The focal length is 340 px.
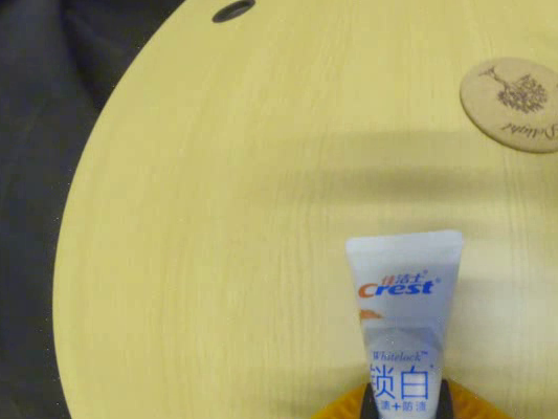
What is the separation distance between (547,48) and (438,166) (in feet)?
0.531

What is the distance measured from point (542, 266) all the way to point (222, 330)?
194 mm

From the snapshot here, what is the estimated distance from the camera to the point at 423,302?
0.096 meters

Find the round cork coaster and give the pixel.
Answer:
[522,105]

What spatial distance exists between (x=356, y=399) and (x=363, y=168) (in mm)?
144

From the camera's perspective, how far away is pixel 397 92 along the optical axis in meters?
0.204

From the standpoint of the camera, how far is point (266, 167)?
0.223m

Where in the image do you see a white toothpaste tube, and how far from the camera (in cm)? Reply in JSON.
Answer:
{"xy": [406, 304], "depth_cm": 9.8}

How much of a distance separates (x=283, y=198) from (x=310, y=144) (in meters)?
0.044

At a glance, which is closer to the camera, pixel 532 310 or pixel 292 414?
pixel 532 310

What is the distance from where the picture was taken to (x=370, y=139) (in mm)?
200

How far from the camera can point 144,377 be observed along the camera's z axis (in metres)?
0.210

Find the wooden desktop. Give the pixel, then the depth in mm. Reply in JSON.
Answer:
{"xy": [227, 210], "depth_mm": 222}

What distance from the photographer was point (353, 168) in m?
0.198

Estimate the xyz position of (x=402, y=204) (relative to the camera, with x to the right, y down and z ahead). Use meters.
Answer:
(0.068, -0.004, 0.178)

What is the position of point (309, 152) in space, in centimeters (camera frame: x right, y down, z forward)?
(1.8, -4.2, 21.4)

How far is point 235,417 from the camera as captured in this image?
0.177m

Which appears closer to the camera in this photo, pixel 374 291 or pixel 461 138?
pixel 374 291

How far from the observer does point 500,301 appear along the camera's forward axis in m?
0.140

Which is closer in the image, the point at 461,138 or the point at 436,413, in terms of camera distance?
the point at 436,413
